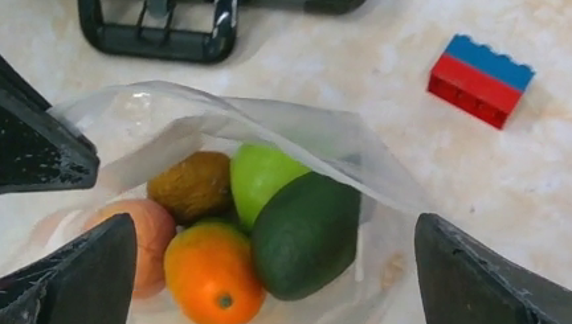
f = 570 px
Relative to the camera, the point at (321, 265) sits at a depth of 30.0 centimetres.
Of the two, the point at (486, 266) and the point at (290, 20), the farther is the point at (290, 20).
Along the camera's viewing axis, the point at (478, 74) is 40.5 centimetres out.
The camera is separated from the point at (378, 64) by 45.4 centimetres.
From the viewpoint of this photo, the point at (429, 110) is 43.5 centimetres away.
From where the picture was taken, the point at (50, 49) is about 50.3 centimetres away.
